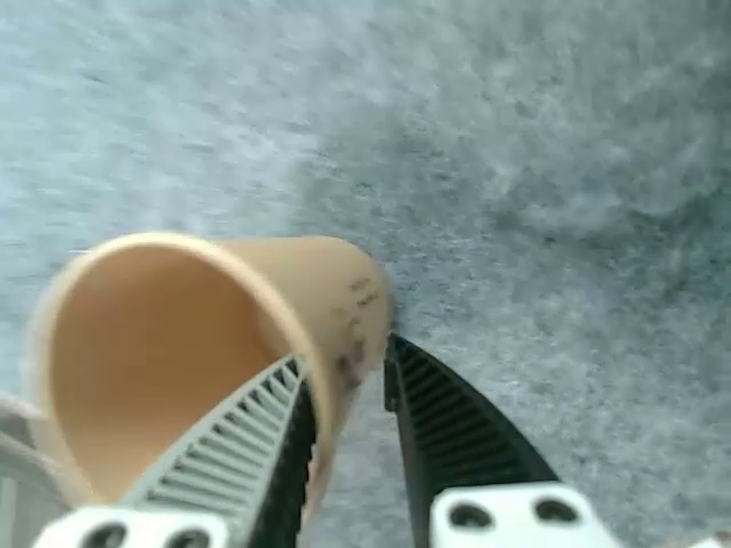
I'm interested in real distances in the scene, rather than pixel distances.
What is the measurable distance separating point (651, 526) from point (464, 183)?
12.8cm

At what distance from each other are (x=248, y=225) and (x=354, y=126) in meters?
0.048

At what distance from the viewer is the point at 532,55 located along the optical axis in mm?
145

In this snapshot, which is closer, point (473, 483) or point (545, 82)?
point (473, 483)

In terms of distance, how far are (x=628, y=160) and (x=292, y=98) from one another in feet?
0.328

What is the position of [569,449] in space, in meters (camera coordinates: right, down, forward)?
(0.066, 0.056, 0.168)

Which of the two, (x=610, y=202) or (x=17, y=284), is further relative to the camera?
(x=17, y=284)

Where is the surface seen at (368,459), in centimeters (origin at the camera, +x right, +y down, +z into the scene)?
(0.1, 6.8, 19.2)

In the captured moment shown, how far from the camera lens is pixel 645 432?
0.162 metres

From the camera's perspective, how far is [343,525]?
20.1cm

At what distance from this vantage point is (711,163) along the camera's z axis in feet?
0.464

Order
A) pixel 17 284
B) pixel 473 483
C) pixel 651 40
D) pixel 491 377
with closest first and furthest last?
pixel 473 483 → pixel 651 40 → pixel 491 377 → pixel 17 284

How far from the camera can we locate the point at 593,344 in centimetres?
15.8

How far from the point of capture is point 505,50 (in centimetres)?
14.6

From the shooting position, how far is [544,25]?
0.469 feet

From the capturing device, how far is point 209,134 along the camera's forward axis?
0.168 metres

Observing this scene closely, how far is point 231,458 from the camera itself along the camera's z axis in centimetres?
8.7

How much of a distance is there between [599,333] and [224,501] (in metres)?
0.123

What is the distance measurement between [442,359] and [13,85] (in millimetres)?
177

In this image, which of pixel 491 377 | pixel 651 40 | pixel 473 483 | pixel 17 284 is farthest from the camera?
pixel 17 284

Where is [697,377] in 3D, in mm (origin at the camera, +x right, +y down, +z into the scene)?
(99, 30, 155)

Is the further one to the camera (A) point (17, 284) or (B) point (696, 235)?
(A) point (17, 284)

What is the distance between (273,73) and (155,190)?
0.057 meters
